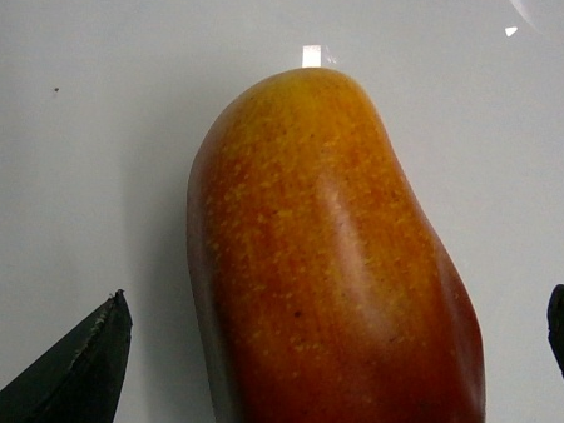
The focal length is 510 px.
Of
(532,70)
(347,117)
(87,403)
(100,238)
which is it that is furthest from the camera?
(532,70)

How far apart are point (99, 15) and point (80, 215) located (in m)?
0.072

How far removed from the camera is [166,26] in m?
0.180

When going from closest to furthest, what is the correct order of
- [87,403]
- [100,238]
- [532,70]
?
1. [87,403]
2. [100,238]
3. [532,70]

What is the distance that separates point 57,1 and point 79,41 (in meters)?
0.017

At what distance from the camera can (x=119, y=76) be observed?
0.567ft

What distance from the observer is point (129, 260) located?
6.29 inches

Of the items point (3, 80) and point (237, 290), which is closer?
point (237, 290)

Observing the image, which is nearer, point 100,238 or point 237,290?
point 237,290

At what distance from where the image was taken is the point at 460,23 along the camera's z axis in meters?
0.208

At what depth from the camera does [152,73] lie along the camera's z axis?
17.5cm

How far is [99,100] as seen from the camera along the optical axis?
170 mm

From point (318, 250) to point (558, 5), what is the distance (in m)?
0.198

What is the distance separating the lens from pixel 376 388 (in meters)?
0.093

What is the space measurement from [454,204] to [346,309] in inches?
4.35

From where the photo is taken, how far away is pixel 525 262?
0.189 metres

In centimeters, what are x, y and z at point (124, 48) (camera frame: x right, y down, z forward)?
(-5.5, -5.7, 17.6)

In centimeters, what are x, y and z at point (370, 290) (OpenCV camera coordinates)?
(1.7, 1.5, 9.6)

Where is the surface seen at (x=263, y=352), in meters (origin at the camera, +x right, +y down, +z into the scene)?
(-0.003, 0.027, 0.097)

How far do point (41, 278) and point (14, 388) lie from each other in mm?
87

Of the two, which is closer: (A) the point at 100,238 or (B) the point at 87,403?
(B) the point at 87,403

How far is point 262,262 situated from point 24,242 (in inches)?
3.71

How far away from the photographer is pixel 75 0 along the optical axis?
6.95 inches
